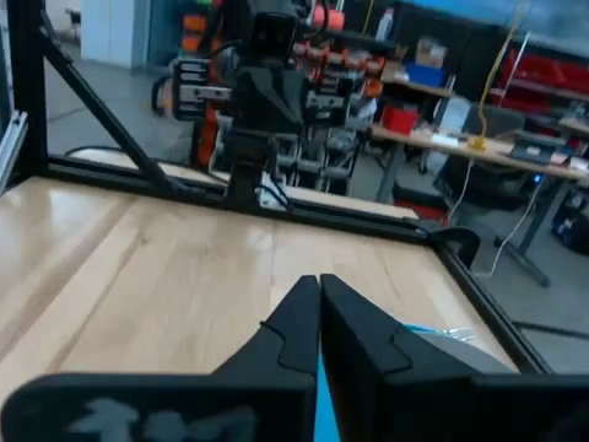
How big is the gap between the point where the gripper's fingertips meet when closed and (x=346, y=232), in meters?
0.61

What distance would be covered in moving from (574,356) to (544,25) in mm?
3707

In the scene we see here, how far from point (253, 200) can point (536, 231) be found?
9.533ft

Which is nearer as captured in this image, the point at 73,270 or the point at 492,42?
the point at 73,270

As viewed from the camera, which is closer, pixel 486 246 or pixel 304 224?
pixel 304 224

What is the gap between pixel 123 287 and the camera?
1.461ft

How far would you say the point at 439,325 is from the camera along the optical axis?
522 mm

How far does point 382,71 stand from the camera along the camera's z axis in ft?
7.12

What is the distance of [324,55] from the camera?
209.2 cm

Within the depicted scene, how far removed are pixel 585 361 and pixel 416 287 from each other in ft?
6.57

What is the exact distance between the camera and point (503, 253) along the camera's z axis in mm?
3012

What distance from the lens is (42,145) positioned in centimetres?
63.4

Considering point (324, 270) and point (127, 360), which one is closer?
point (127, 360)

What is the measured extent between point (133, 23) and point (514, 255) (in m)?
4.50

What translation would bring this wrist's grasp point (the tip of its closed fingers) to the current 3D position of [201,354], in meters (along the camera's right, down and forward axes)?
(-0.097, 0.112, 0.275)

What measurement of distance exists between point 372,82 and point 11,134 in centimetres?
190.4

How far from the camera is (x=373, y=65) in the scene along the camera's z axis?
2140 mm

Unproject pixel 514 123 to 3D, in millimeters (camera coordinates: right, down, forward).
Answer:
(1405, -624, 2591)

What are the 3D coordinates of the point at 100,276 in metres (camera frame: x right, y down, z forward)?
(-0.229, 0.066, 0.453)

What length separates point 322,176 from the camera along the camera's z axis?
2.32m

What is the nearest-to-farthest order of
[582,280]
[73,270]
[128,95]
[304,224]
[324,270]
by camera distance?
[73,270] → [324,270] → [304,224] → [582,280] → [128,95]

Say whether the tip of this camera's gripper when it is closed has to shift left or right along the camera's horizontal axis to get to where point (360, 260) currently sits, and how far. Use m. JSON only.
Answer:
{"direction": "right", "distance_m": 0.097}

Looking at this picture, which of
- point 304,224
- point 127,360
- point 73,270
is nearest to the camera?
point 127,360

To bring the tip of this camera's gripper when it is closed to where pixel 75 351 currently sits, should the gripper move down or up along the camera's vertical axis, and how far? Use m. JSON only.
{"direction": "down", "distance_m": 0.100}

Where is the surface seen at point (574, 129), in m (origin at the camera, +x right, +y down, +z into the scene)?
(2.445, -0.799, 3.556)

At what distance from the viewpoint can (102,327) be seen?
1.264ft

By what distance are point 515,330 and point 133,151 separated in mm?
616
